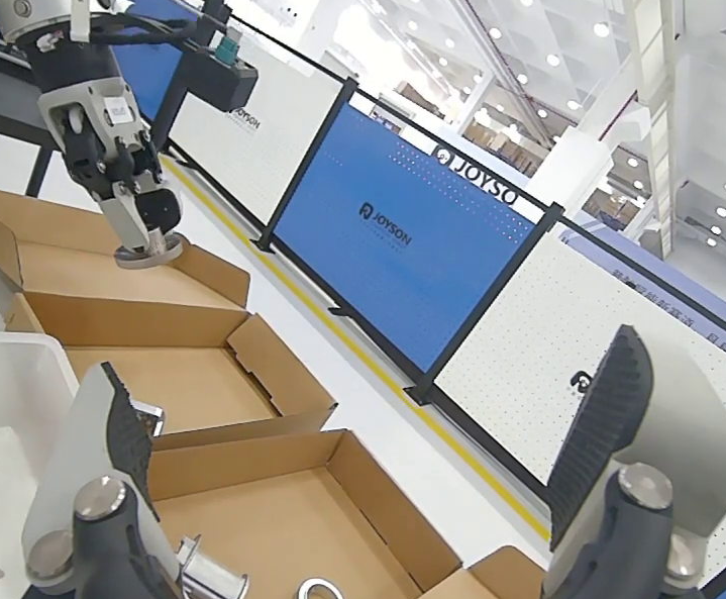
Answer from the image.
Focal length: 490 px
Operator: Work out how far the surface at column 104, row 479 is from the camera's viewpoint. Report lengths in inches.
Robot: 3.3 inches
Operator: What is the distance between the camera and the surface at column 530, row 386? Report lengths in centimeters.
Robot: 95.6 centimeters
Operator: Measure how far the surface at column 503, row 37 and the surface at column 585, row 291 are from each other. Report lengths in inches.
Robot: 213.0 inches
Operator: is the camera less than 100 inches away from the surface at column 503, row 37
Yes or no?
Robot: no
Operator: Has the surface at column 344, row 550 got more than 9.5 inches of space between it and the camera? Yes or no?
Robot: yes
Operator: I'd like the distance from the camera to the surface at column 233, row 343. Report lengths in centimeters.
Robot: 71.8 centimeters
